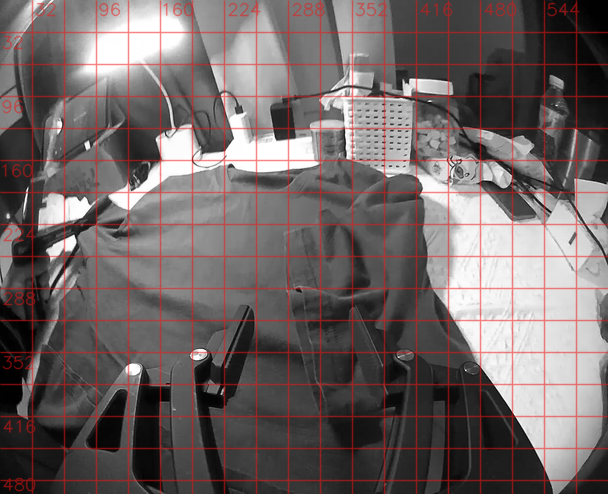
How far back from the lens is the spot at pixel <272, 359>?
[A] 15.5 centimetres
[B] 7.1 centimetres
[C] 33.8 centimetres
[A]
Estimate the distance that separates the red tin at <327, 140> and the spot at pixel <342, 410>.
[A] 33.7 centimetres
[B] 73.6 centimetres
[A]
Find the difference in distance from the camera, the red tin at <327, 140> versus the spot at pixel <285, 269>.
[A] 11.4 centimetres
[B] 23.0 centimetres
[A]
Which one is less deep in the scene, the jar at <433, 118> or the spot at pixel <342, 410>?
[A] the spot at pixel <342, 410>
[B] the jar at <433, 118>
[A]
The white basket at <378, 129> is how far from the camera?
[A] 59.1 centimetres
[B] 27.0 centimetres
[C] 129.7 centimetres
[B]
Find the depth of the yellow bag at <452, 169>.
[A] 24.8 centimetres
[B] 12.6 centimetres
[A]
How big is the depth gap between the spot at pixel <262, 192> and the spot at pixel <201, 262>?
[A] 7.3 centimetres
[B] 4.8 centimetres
[A]
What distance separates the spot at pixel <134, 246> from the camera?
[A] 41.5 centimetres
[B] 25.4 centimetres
[B]
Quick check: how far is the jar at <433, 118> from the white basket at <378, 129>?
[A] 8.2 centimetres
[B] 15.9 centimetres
[A]
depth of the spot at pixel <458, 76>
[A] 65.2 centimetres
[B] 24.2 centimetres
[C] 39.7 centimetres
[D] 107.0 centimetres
[C]
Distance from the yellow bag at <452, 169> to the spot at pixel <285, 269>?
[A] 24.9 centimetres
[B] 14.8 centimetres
[A]
